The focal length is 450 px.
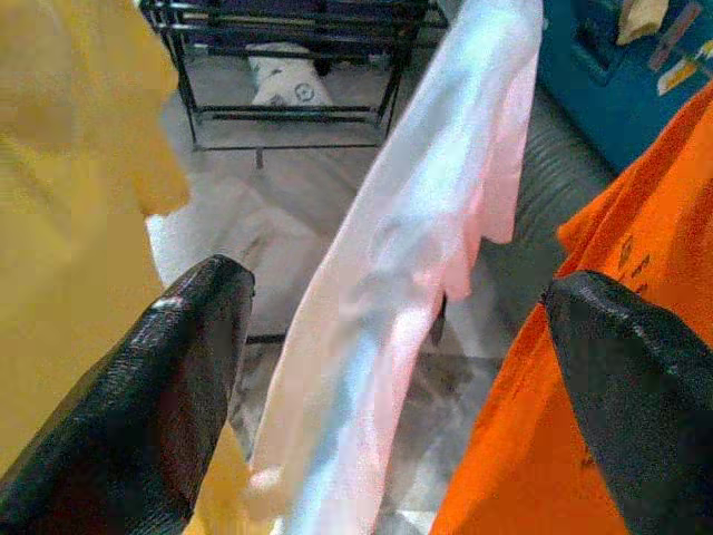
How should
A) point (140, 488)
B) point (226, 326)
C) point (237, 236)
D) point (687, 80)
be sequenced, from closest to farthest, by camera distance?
point (140, 488), point (226, 326), point (687, 80), point (237, 236)

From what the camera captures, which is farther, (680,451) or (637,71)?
(637,71)

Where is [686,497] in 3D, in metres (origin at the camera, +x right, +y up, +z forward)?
(0.046, -0.033, 0.063)

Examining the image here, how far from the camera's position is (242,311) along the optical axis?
0.095 metres

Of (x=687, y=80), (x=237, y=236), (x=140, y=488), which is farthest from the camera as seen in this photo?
(x=237, y=236)

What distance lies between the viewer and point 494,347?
90.0 centimetres

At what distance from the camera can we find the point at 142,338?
0.220 ft

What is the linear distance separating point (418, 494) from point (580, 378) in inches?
29.45

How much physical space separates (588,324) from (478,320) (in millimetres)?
877

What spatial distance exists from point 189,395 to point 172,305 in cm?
1.5

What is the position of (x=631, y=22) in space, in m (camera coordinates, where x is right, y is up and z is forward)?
(0.348, 0.300, 0.574)

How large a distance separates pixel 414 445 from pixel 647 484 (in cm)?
76.9

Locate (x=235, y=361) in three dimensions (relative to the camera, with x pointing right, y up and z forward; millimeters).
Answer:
(-24, -20, 93)

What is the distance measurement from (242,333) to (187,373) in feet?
0.099

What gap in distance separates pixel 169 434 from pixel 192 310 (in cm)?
1.9

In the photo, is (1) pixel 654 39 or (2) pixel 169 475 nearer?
(2) pixel 169 475

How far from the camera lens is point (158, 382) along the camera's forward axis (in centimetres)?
6.2

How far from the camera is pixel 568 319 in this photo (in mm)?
93

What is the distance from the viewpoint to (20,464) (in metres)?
0.055

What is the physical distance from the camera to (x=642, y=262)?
29.4 centimetres

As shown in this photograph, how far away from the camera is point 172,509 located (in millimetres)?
67

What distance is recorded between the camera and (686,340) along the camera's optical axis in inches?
2.74

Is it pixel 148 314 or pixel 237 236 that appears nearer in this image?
pixel 148 314
